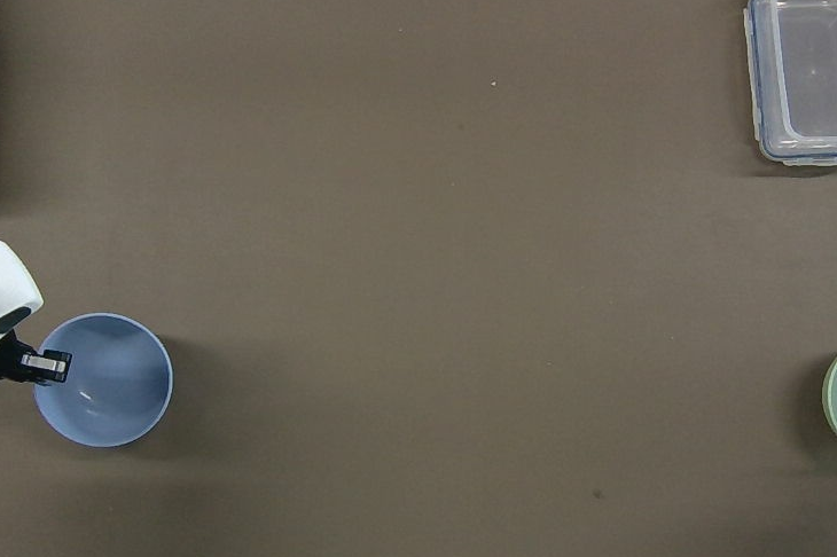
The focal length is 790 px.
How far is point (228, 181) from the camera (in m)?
0.877
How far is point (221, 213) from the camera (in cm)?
87.2
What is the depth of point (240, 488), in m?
0.838
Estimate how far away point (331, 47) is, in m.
0.890
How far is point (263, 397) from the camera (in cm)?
84.5
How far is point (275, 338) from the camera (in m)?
0.851
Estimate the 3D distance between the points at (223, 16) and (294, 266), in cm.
29.9
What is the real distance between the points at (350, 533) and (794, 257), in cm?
56.7
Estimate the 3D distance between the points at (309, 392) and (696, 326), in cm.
42.5
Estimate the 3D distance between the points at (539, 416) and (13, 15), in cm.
74.7
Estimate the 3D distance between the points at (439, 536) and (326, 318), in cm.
26.3
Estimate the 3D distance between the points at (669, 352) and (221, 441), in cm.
49.2
